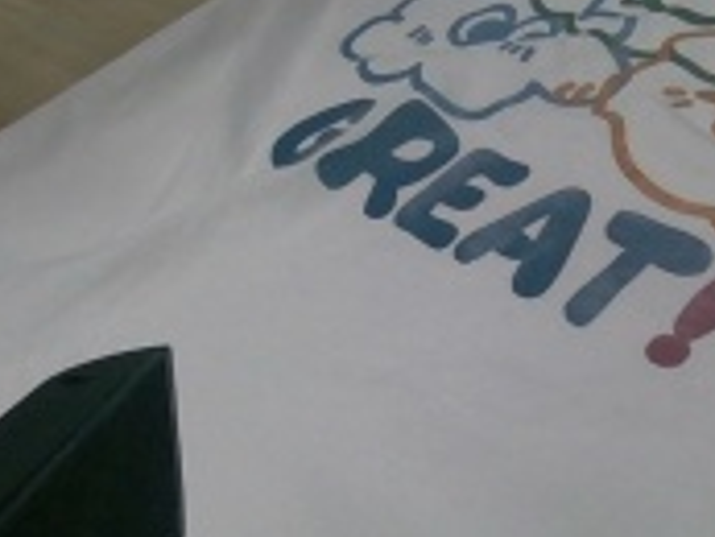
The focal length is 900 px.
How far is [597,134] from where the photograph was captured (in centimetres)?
24.8

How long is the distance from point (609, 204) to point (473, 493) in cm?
8.9

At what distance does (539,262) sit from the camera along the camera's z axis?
22.2cm

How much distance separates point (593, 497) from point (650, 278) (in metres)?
0.060

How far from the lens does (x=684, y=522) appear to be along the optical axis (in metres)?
0.161

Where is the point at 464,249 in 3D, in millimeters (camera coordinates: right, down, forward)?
(29, -5, 234)

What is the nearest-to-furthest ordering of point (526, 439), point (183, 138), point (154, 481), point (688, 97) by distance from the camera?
point (154, 481), point (526, 439), point (688, 97), point (183, 138)

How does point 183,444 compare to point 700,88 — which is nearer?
point 183,444

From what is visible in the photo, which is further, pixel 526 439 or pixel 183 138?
pixel 183 138

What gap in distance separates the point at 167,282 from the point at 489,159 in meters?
0.099

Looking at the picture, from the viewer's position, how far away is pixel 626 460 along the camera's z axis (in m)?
0.174

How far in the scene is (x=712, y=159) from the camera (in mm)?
227

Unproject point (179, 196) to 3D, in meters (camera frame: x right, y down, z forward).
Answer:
(-0.055, -0.022, 0.294)

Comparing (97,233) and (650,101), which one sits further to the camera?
(97,233)

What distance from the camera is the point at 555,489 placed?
0.175m

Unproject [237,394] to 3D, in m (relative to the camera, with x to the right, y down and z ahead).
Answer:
(-0.029, 0.031, 0.224)

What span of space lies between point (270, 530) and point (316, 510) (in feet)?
0.035

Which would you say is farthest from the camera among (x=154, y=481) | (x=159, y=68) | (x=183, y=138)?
(x=159, y=68)

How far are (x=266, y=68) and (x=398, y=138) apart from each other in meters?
0.083

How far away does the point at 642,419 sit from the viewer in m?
0.180

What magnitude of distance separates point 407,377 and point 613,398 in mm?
49

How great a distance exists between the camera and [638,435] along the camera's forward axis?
17.7 cm

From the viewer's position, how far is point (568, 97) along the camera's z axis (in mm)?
264
